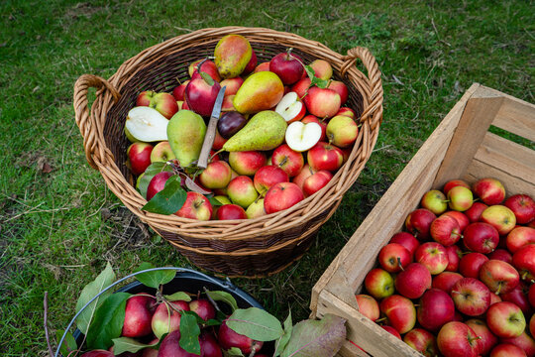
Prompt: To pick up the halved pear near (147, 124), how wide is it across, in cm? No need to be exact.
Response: 7cm.

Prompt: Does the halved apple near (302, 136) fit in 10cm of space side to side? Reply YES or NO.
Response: YES.

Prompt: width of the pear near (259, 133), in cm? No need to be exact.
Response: 6cm.

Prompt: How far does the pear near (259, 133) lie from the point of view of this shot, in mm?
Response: 819mm.

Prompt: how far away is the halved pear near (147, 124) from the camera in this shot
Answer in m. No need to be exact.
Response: 0.90m.

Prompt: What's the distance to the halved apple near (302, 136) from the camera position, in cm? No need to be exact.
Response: 84cm.

